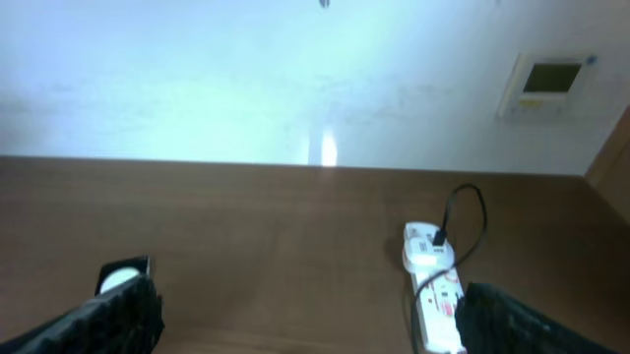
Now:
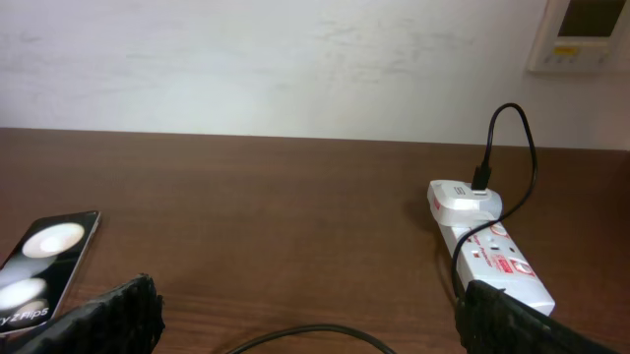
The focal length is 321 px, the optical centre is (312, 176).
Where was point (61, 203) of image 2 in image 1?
[114, 245]
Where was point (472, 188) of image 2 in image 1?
[433, 244]
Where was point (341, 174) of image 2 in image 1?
[335, 210]
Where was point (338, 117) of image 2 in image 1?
[333, 150]
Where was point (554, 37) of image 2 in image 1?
[520, 92]
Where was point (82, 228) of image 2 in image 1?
[138, 271]
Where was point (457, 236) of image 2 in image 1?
[418, 283]
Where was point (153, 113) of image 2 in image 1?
[172, 146]
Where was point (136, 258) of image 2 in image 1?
[183, 299]
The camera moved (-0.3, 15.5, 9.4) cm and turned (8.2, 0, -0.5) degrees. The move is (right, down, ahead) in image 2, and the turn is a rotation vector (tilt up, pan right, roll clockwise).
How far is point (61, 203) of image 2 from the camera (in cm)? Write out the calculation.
In image 1: (114, 245)
Lens distortion: small
Without the rotation = (114, 245) rotated by (-8.2, 0, 0.5) degrees = (105, 293)
Disparity in y = 293 - 203 = 90 px
Pixels from centre = 293 - 176 = 117 px
Depth = (focal length × move down - pixels from centre × move ahead) / disparity = (321 × 15.5 - 117 × 9.4) / 90 = (4975.5 - 1099.8) / 90 = 3875.7 / 90 = 43.1 cm
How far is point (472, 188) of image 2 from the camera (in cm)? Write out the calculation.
In image 1: (433, 244)
Lens distortion: small
Without the rotation = (433, 244) rotated by (-8.2, 0, 0.5) degrees = (437, 295)
Disparity in y = 295 - 188 = 107 px
Pixels from centre = 295 - 176 = 119 px
Depth = (focal length × move down - pixels from centre × move ahead) / disparity = (321 × 15.5 - 119 × 9.4) / 107 = (4975.5 - 1118.6) / 107 = 3856.9 / 107 = 36.0 cm
